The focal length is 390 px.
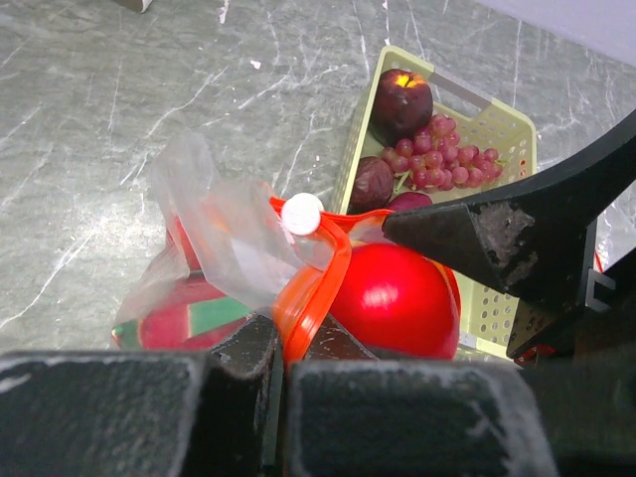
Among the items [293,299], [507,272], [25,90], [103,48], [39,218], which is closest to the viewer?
[293,299]

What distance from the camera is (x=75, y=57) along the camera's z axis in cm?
38.0

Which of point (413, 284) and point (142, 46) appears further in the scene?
point (142, 46)

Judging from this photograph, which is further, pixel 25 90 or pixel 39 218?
pixel 25 90

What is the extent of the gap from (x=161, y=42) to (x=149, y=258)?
246mm

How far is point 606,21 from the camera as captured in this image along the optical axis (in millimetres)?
689

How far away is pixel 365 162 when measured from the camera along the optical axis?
39.2cm

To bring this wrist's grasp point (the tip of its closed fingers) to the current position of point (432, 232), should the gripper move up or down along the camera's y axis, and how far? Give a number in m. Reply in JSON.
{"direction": "up", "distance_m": 0.023}

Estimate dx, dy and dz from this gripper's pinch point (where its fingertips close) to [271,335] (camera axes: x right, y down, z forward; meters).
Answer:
(-0.012, 0.003, -0.058)

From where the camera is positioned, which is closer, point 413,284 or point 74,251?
point 413,284

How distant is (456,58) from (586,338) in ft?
1.862

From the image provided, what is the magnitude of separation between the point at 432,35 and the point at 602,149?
0.527m

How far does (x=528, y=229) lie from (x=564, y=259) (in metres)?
0.021

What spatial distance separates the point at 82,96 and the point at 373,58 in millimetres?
355

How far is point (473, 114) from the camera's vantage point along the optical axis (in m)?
0.471

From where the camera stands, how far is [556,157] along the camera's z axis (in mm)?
589

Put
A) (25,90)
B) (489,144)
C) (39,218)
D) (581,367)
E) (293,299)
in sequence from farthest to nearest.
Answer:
(489,144), (25,90), (39,218), (293,299), (581,367)

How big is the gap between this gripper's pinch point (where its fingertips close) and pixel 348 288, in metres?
0.023

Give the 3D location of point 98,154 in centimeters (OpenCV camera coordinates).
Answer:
(-20.2, -8.0, 35.7)

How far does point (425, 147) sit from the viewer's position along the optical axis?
0.404m

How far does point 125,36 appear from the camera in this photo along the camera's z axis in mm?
407

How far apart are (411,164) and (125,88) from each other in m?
0.301

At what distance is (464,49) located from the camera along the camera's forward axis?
0.602m

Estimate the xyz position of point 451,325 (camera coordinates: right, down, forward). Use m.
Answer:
(0.062, 0.039, 0.178)

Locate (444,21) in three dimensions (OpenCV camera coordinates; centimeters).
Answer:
(20.1, -34.6, 60.7)

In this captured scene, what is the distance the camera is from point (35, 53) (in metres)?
0.367

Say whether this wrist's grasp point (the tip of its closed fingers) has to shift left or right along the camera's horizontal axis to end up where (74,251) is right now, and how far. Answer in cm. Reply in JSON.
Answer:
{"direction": "left", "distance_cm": 20.5}
